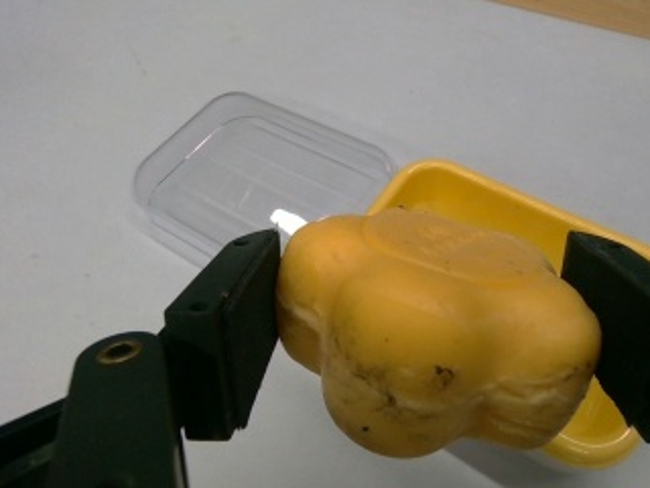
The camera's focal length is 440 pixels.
(1) Once the image is turned upside down by a half-turn rotation, is the lid at [256, 169] on the left or right of the lumpy yellow soap bar at [439, 326]?
Solution: Right.
(2) In which direction, rightward or leftward from the camera, would a sideways sweep of the lid at [256, 169] bring it into contact with the lumpy yellow soap bar at [439, 326]?
Solution: Rightward.
(3) Would the lumpy yellow soap bar at [439, 326] take up less of the picture if it were relocated to the lid at [256, 169]'s position?
Solution: Yes.
(4) If rows were numbered upward starting from the bottom edge, which of the lumpy yellow soap bar at [439, 326] or the lid at [256, 169] would be in a lower-numbered row?
Solution: The lumpy yellow soap bar.
(5) If detections are sorted by top-left-origin y in descending order, which comes first, the lid at [256, 169] or the lumpy yellow soap bar at [439, 326]?
Solution: The lumpy yellow soap bar.
